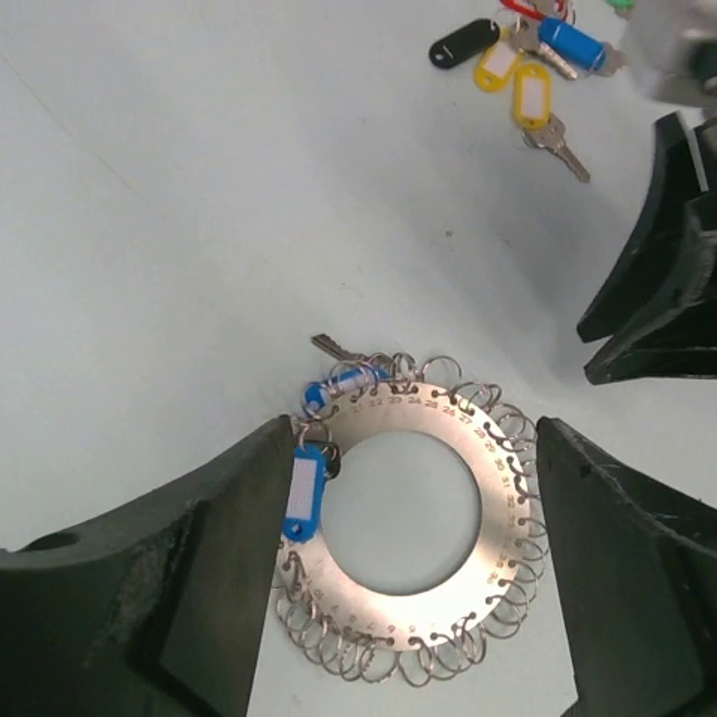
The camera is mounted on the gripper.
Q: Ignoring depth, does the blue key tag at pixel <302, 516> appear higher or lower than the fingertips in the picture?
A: Lower
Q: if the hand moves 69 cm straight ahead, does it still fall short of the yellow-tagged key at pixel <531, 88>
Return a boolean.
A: False
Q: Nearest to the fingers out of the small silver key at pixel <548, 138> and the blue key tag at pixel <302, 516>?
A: The blue key tag
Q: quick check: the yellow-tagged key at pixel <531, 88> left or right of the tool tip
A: Right
